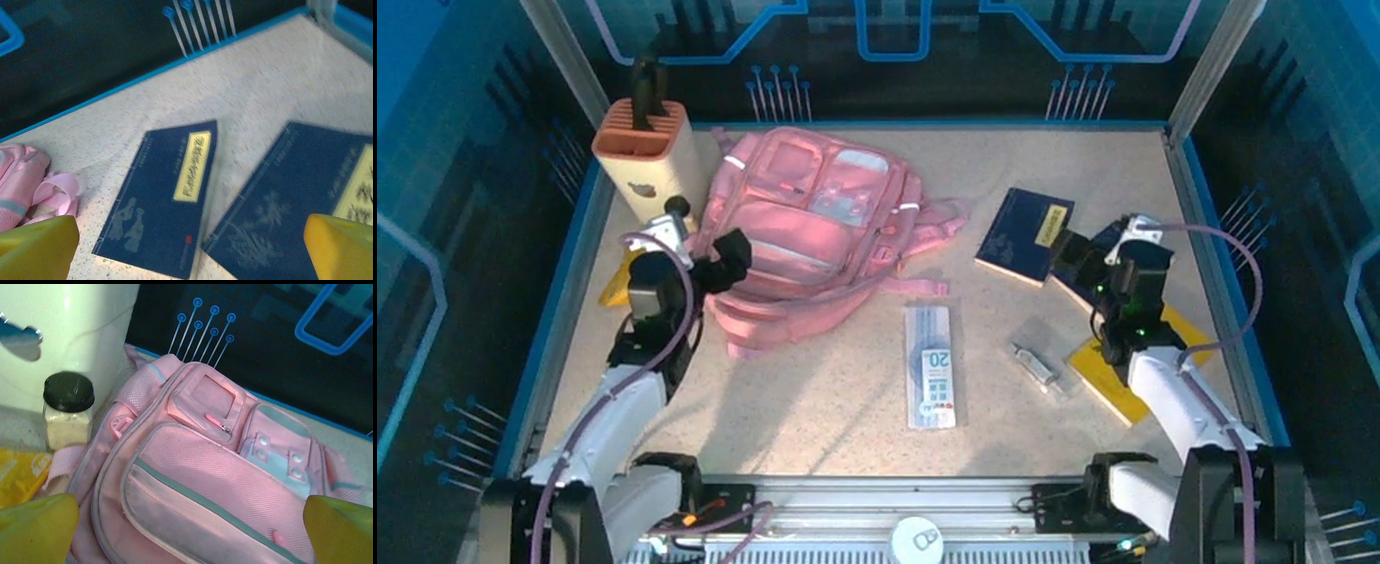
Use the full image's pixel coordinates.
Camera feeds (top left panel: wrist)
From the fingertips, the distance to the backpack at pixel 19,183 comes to 327 mm.
